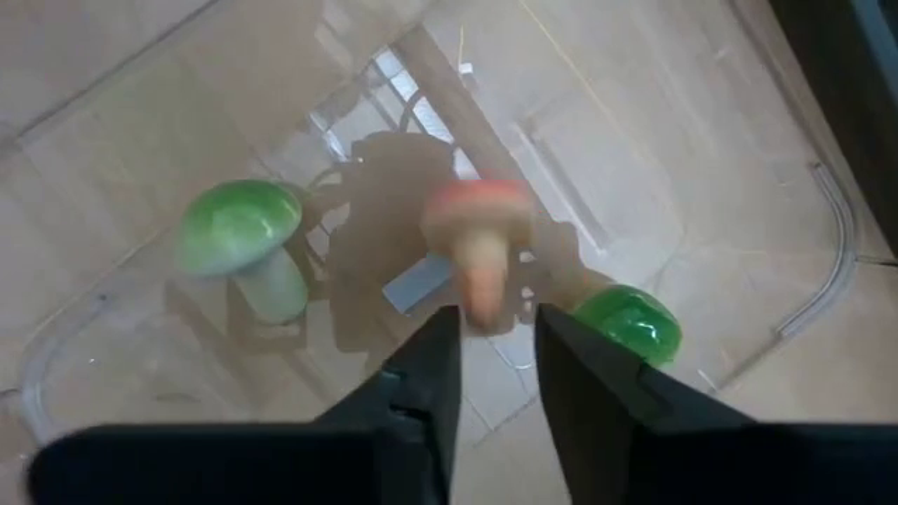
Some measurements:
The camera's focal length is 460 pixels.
Question: how much sideways and how much vertical for the gripper to target the green mushroom at (242, 219)
(in cm) Roughly is fine. Say it as you would aloud.
Answer: Five centimetres to the left; three centimetres up.

Question: Teleop question: on the wrist feed, do I drive up or down to aim at the red mushroom at (479, 212)?
Answer: Up.

